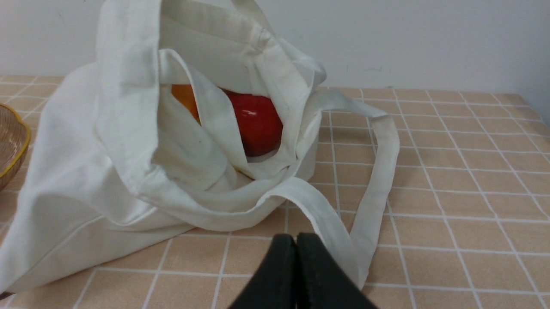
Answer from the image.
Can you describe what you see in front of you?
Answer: A white cloth bag with a red item and an orange item inside sits open on a tan tiled surface, with the edge of a woven basket at the left and dark gripper fingers at the bottom.
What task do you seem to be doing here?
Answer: Probably packing or unpacking a bag
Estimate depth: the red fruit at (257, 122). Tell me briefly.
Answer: The red fruit at (257, 122) sits about 0.388 m away.
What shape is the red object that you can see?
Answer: Rounded
